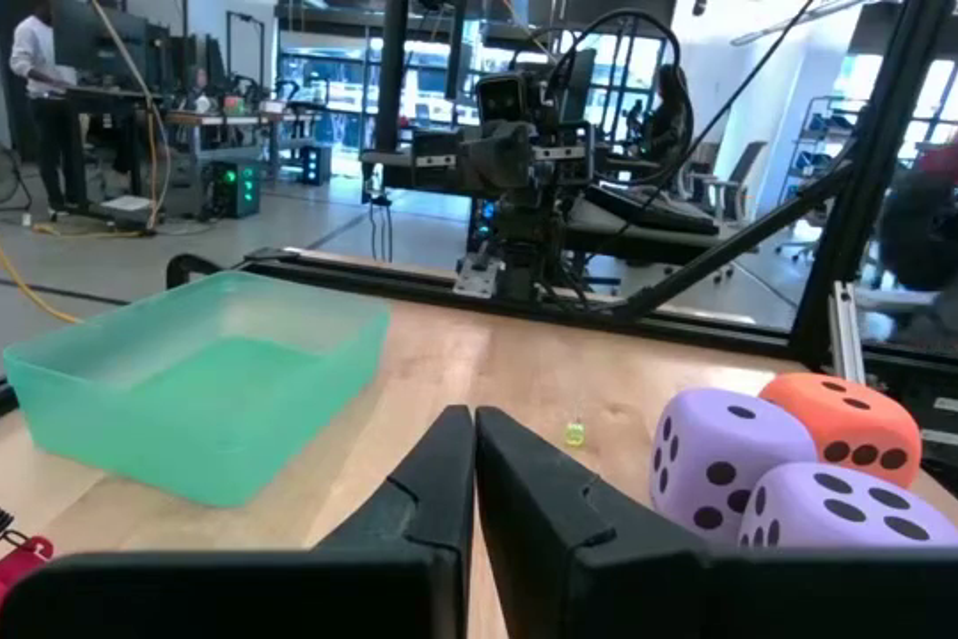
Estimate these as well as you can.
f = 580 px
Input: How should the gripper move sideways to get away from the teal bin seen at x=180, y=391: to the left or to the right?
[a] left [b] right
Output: [b]
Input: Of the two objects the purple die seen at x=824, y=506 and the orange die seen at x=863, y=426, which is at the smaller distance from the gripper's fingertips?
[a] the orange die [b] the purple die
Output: [b]
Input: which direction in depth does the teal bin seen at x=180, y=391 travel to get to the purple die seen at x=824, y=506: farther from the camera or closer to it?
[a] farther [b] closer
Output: [b]
